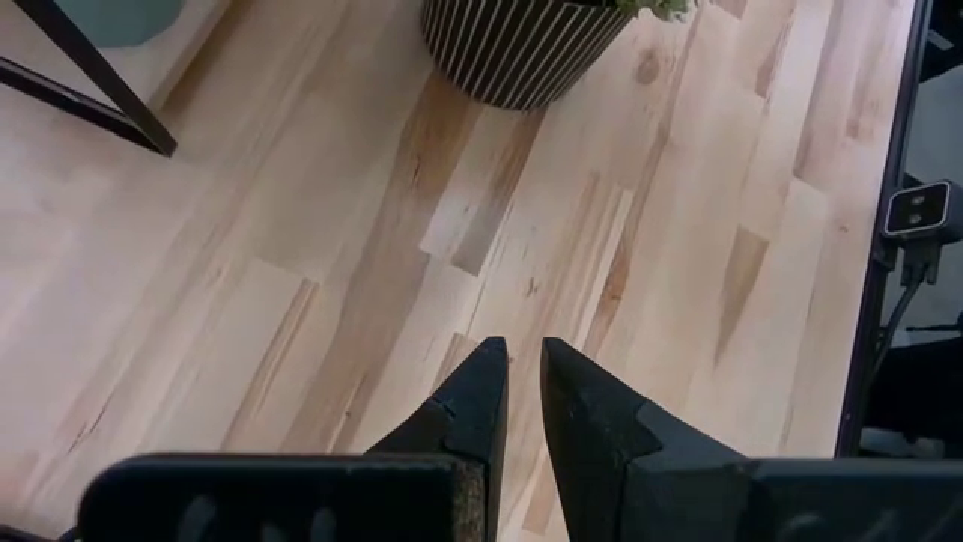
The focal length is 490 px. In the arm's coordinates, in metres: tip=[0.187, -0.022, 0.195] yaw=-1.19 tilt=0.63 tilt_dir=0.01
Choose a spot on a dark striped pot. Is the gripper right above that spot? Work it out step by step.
Dark striped pot: at (513, 47)
Spot straight below the gripper: (417, 378)
Offset right in the image ≈ 0.041 m
Offset up in the image ≈ 0.191 m
Image right, in the arm's axes = (cos(yaw), sin(yaw)) = (cos(-1.19), sin(-1.19)) = (0.372, -0.928)
Image up, in the arm's axes = (-sin(yaw), cos(yaw)) = (0.928, 0.372)
Move = offset right × image right + offset up × image up = 0.041 × (0.372, -0.928) + 0.191 × (0.928, 0.372) = (0.193, 0.033) m
New position = tip + move = (0.187, -0.022) + (0.193, 0.033) = (0.380, 0.011) m
Length of the move = √(0.193² + 0.033²) = 0.196 m
Lined up (within 0.02 m)? 0.196 ≥ 0.02, so no
